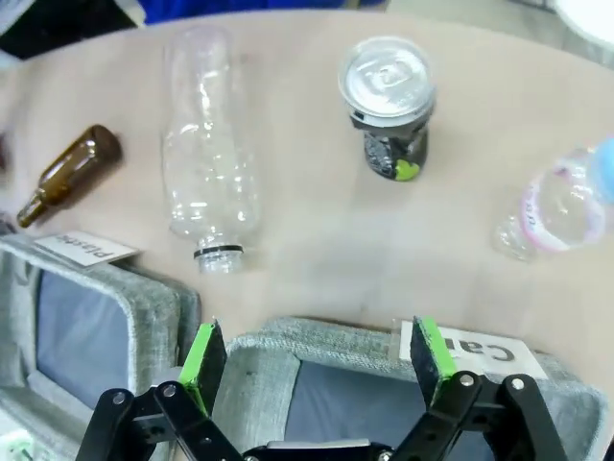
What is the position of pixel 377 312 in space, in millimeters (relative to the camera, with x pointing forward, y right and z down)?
(284, 58, 63)

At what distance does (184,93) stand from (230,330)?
8.71 inches

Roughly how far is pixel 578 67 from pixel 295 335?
398 mm

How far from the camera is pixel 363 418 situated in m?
0.267

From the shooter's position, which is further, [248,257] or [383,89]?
[248,257]

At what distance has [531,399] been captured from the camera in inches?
3.13

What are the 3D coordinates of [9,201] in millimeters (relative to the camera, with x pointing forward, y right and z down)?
(430, -503, -61)

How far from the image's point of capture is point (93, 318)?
0.347 meters

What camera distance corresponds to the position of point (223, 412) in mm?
245

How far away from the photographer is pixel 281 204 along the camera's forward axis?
0.316m

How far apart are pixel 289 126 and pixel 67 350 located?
38.1 cm

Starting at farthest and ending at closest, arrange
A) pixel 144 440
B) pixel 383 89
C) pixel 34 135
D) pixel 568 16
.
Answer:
pixel 34 135
pixel 568 16
pixel 383 89
pixel 144 440

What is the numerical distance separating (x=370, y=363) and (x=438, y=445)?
12.4 cm

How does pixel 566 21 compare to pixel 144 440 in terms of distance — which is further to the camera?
pixel 566 21

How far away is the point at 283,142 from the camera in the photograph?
32.4 centimetres

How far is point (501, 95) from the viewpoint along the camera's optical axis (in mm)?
283

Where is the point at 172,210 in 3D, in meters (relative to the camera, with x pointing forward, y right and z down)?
(0.270, -0.111, -0.022)

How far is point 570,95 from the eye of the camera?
266 mm

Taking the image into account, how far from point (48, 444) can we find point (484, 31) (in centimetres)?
66.8

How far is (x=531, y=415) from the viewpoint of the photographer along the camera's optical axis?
73mm

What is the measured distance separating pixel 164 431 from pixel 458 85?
0.347m

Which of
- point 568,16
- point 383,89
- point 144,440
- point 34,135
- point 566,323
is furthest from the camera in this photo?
point 34,135

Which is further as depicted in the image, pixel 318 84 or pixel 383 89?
pixel 318 84
